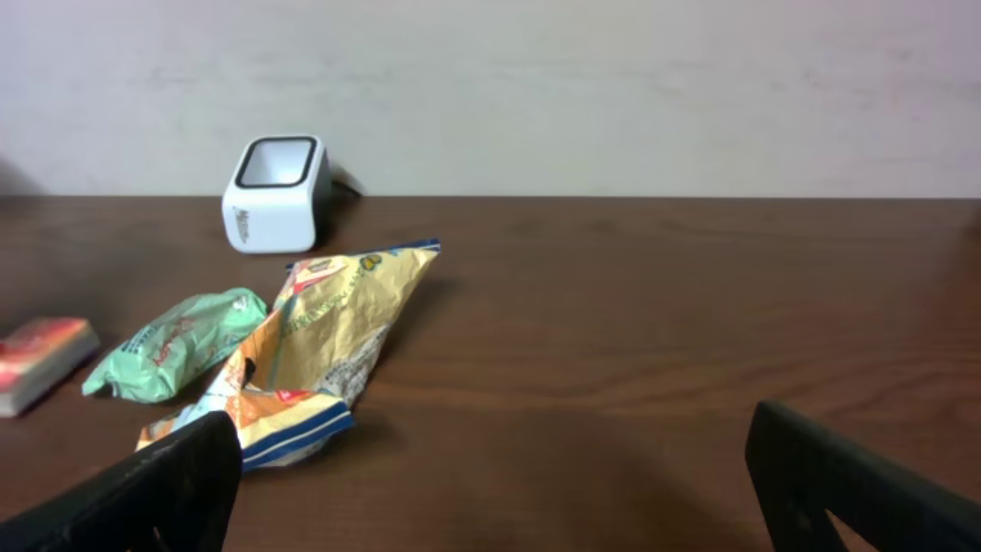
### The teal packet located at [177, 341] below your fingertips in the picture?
No.

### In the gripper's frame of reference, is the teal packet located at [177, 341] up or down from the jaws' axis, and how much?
The up/down move of the end effector in its own frame that lines it up with the teal packet located at [177, 341] is 4.2 in down.

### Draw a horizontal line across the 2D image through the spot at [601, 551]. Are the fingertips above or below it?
The fingertips appear above the spot at [601, 551] in the 2D image.

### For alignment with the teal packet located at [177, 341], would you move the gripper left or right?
Left, that's it.

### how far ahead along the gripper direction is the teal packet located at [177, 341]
Something like 8.2 in.

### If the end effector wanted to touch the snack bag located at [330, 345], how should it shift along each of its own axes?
The fingertips will meet the snack bag located at [330, 345] after a gripper-frame move of 4.2 in left, 4.4 in down and 8.4 in forward.

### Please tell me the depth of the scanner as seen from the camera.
It's roughly 18.7 in from the lens.

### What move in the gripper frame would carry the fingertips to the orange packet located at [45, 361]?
The gripper should go 11.5 in left, 4.6 in down and 7.8 in forward.

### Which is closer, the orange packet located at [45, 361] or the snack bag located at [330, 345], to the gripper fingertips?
The snack bag, it's closer.

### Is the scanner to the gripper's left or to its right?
left

